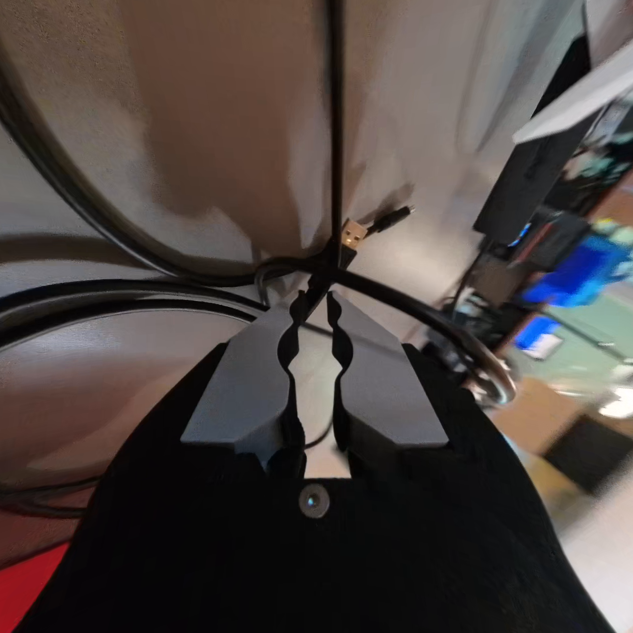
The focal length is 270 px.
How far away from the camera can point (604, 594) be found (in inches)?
96.90

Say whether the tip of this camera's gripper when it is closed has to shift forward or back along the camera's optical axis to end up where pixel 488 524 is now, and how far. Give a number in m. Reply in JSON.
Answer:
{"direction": "back", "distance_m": 0.105}

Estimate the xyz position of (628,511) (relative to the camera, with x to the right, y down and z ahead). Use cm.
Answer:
(295.7, 184.3, 251.4)

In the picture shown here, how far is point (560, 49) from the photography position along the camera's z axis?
0.19 metres

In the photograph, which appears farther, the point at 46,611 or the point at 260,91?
the point at 260,91

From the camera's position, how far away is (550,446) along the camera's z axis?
122.3 cm

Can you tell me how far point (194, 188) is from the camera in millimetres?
90

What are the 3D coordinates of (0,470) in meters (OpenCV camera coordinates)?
(-0.128, 0.063, 0.108)

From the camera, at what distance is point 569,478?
3.669ft

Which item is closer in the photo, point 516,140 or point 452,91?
point 452,91

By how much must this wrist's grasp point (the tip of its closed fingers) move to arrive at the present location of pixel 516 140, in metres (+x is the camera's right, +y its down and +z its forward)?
(0.126, -0.097, 0.013)

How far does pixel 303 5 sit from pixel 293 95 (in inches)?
0.82

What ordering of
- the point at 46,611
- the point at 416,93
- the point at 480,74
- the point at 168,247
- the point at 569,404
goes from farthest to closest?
the point at 569,404, the point at 480,74, the point at 416,93, the point at 168,247, the point at 46,611

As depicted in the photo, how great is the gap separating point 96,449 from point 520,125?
1.244 feet

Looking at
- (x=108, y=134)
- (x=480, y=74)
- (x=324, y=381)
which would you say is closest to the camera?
(x=108, y=134)

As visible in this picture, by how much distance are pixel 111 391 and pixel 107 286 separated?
0.06 m

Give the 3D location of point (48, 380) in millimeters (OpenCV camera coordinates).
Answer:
(-99, 24, 99)

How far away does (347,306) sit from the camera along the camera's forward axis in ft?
0.38

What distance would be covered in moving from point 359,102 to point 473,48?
8.0 centimetres

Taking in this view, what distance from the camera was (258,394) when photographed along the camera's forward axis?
0.251 feet

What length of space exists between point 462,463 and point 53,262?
12.2cm

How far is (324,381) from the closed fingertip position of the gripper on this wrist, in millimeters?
178

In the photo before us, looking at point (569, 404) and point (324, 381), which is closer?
point (324, 381)

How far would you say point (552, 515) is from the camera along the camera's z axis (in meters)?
2.85

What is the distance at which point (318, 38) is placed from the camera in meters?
0.09

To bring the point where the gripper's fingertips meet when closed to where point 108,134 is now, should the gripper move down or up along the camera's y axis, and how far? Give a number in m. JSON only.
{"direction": "up", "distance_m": 0.034}
